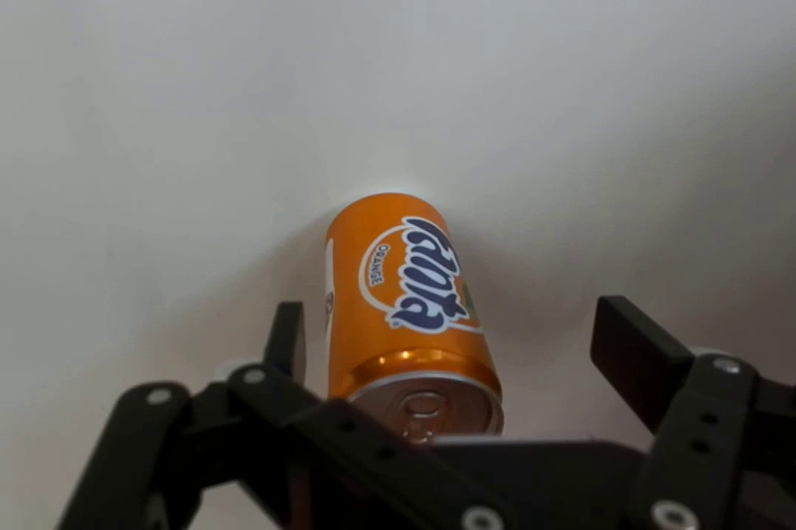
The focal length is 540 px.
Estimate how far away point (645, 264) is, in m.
0.274
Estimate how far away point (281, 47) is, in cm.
20.2
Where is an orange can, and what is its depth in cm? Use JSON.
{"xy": [413, 372], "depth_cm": 16.0}
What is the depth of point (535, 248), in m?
0.264
